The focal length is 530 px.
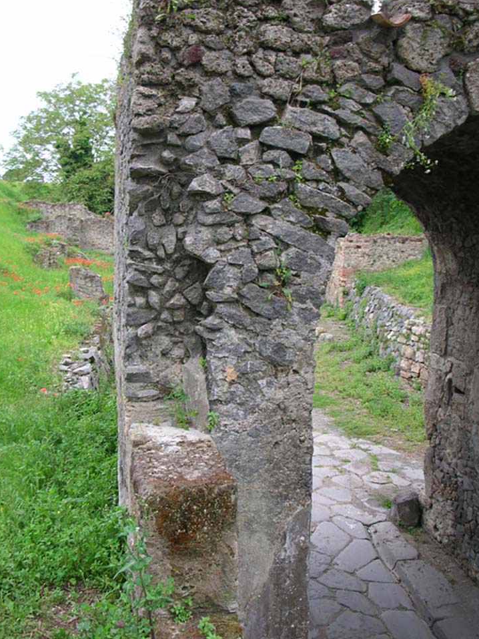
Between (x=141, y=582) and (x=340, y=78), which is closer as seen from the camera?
(x=141, y=582)

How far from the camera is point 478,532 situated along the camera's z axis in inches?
193

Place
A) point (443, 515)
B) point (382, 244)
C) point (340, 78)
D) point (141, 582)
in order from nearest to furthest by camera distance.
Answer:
point (141, 582) < point (340, 78) < point (443, 515) < point (382, 244)

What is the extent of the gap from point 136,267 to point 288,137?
1178mm

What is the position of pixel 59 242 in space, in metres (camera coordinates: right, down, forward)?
(-5.90, -2.51, 17.34)

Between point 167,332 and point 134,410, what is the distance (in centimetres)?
52

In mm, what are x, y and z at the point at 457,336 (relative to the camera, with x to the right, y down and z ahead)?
(2165, 166, 5283)

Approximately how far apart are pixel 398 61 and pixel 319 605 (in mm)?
4306

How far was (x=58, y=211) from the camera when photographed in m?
24.0

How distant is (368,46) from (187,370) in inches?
86.8

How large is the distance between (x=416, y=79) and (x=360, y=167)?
2.03ft

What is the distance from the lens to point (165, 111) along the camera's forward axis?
303 cm

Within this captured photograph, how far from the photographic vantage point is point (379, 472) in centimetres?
704

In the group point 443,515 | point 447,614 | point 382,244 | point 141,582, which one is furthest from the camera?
point 382,244

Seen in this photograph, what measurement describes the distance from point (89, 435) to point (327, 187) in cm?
357

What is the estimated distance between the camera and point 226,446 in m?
3.10

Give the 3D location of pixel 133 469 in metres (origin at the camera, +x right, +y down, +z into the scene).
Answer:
(-0.47, 0.66, 2.35)

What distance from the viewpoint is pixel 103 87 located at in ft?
110

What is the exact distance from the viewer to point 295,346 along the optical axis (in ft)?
10.4

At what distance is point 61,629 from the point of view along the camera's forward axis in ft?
8.15

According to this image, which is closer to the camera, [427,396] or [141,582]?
[141,582]

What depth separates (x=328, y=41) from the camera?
308 cm

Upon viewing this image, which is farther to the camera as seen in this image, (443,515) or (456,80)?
(443,515)
